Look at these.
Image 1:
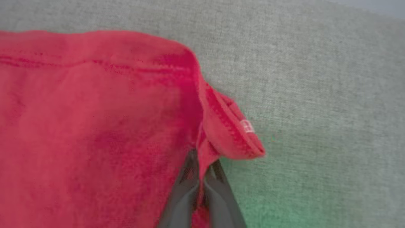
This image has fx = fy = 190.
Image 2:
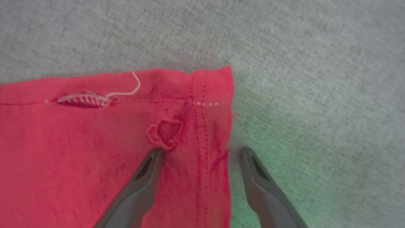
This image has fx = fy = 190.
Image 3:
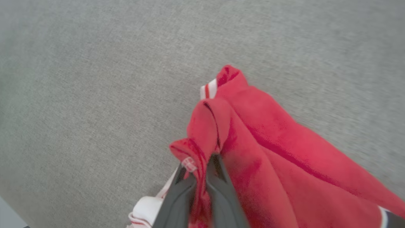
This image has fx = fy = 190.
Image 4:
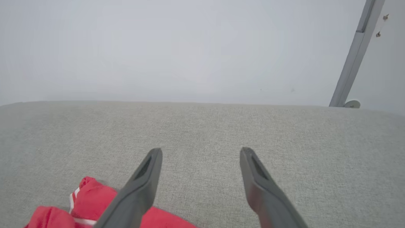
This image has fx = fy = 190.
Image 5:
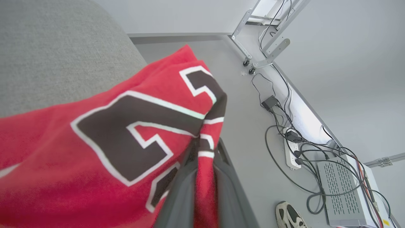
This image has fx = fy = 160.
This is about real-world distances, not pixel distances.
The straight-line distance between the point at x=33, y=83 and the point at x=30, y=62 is 3.1 cm.
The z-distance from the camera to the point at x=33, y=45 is 18.7 cm.
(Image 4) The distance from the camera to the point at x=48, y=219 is 17.9 cm.
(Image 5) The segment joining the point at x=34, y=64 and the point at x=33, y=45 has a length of 3.2 cm.
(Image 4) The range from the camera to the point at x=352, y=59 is 47.0 cm.
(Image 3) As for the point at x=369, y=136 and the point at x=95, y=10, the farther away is the point at x=95, y=10.
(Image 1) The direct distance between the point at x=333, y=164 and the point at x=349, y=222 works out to 3.6 cm.
